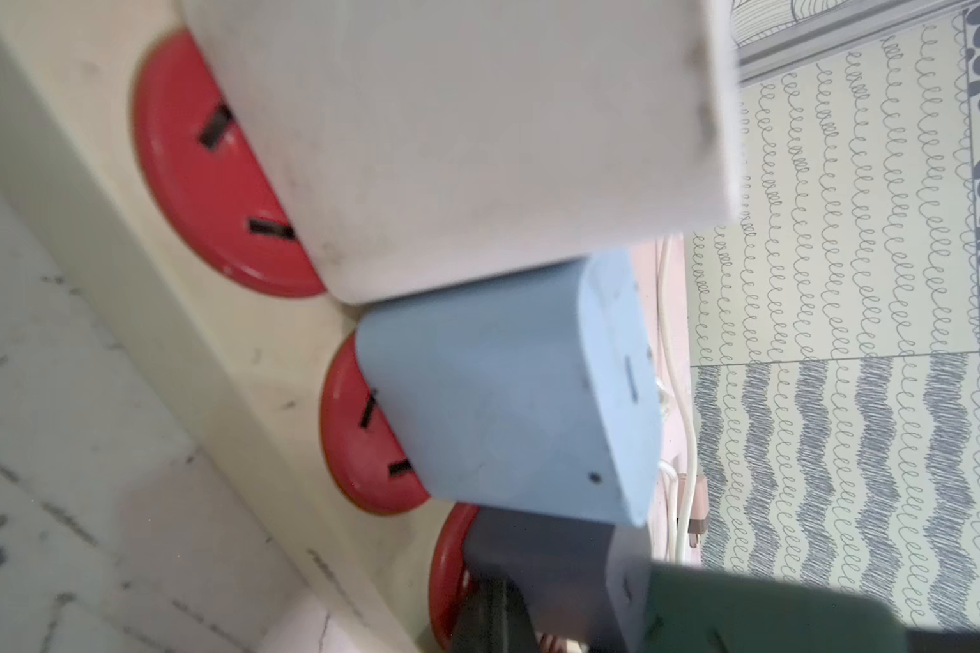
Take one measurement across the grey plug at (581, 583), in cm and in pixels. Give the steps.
True size ≈ 3.9 cm
Endpoints: (468, 566), (646, 593)
Size in pixels = √((646 − 468)² + (593 − 566)²) = 180 px
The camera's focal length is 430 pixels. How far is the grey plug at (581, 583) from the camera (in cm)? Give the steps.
Distance = focal length × true size / size in pixels = 430 × 3.9 / 180 = 9.3 cm
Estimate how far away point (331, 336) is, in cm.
7.4
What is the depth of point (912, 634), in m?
0.095
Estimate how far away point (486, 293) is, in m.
0.064
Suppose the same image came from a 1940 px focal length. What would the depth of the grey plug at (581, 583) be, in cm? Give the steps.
Distance = focal length × true size / size in pixels = 1940 × 3.9 / 180 = 42.0 cm
